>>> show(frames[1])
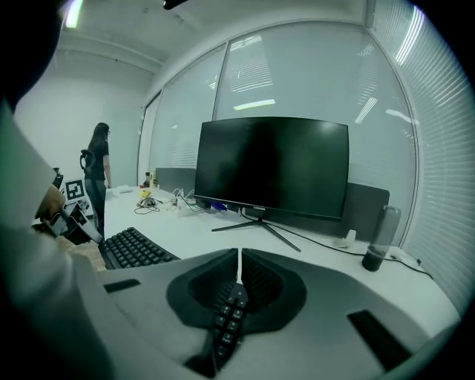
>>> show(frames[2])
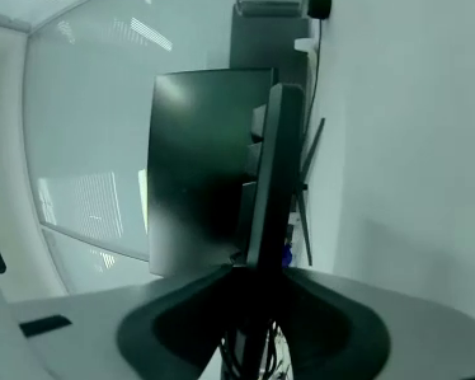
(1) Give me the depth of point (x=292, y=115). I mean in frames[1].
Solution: 474 millimeters
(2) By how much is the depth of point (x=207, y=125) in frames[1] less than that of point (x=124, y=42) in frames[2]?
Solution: 114 millimeters
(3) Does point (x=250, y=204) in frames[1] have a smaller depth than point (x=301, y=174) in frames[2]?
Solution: Yes
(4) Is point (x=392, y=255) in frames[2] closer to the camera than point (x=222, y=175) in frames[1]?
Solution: Yes
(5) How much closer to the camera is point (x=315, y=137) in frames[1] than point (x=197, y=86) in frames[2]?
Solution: 143 millimeters
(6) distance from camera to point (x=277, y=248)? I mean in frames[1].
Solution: 339 millimeters
